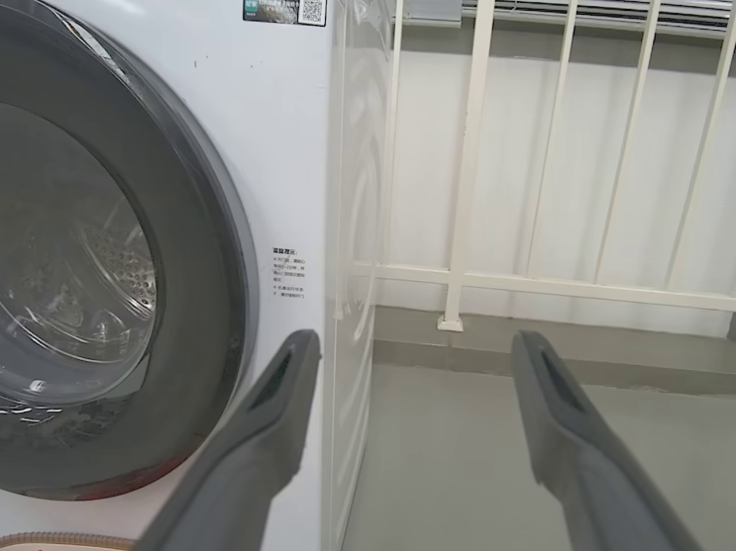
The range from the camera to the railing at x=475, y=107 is 115.9 cm.
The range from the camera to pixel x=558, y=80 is 116.0 cm.
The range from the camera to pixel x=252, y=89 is 39.5 cm.
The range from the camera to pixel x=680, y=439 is 96.5 cm.
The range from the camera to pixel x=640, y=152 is 121.5 cm.
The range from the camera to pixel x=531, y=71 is 120.8 cm.
